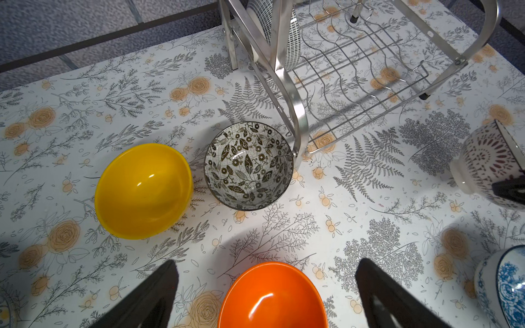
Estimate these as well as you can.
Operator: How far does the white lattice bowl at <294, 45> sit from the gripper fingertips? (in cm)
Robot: 25.0 cm
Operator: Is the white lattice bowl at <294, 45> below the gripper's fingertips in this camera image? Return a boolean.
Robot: false
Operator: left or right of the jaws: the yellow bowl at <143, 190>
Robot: left
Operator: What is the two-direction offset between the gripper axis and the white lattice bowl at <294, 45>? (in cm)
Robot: right by 3.8 cm, then up by 10.8 cm
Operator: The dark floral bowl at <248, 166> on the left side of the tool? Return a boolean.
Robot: true
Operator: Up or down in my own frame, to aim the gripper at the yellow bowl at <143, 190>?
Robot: down
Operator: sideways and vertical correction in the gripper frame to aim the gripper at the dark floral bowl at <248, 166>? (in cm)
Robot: left by 2.6 cm, then down by 4.9 cm
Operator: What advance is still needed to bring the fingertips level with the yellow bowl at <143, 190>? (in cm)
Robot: 15.6 cm
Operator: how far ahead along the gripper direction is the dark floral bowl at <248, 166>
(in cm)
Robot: 19.7 cm
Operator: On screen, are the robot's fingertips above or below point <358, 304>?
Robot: above
